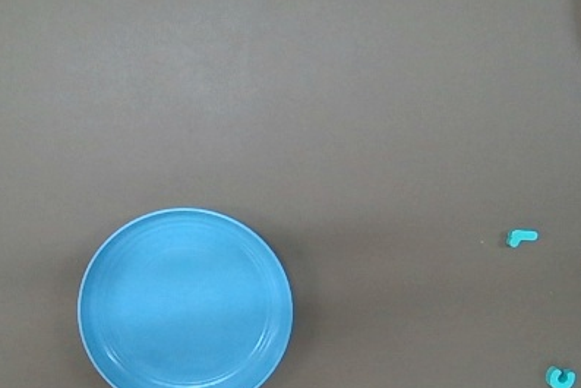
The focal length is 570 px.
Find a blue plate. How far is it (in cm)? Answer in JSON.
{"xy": [183, 299], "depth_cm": 53.9}
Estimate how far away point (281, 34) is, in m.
0.504
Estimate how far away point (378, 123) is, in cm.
51.7
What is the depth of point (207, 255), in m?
0.531
